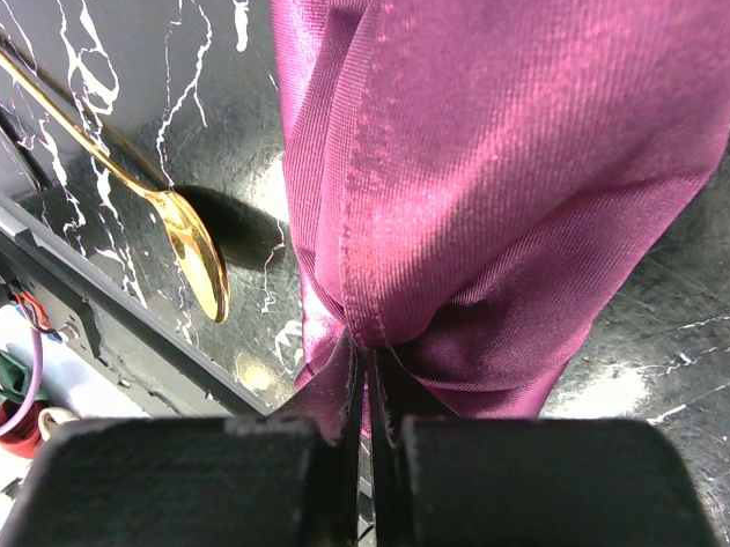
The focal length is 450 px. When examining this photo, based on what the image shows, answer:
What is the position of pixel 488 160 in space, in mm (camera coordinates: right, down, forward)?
(22, -20, 81)

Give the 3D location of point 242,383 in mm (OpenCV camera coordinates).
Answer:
(-66, 59, 243)

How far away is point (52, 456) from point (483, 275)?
85mm

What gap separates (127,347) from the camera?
0.31 m

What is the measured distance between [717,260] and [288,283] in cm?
12.6

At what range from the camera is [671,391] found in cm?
10.6

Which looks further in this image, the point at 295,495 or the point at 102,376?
the point at 102,376

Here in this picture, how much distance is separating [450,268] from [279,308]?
100 mm

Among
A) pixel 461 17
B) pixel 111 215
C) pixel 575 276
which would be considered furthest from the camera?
pixel 111 215

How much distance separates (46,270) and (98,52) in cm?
21.5

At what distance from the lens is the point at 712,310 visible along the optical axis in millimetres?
91

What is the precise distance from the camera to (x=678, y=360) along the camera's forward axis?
101 millimetres

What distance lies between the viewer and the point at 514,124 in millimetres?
77

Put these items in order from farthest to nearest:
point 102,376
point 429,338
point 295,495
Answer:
point 102,376 > point 429,338 > point 295,495

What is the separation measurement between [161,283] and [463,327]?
17.1 cm

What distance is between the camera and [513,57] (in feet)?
0.24

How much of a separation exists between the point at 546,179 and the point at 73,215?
243mm

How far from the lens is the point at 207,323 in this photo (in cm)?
22.3

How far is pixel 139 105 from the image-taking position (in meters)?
0.15

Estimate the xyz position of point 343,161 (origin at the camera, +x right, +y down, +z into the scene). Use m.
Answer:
(-0.005, -0.024, 0.097)

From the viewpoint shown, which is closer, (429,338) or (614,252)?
(614,252)

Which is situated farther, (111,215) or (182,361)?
(182,361)

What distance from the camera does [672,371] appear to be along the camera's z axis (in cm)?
10.3
